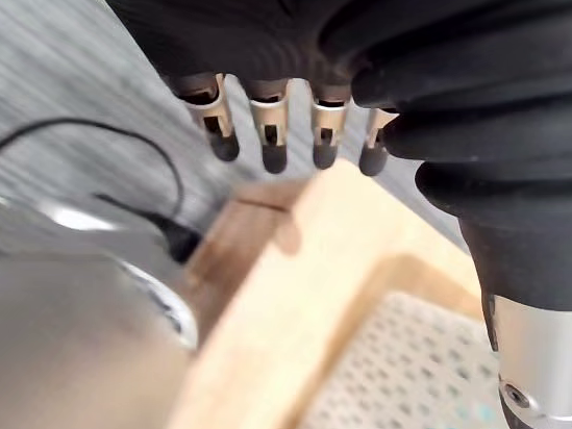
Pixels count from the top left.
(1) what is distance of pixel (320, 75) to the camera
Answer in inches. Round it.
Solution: Estimated at 3 inches.
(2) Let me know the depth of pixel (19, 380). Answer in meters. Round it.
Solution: Around 0.09 meters.
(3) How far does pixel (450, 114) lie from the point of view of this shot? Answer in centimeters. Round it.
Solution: About 5 centimeters.
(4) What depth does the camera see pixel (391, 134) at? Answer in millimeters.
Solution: Around 63 millimeters.
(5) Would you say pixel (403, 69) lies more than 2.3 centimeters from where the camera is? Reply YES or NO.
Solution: YES
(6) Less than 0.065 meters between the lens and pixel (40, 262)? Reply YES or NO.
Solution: NO
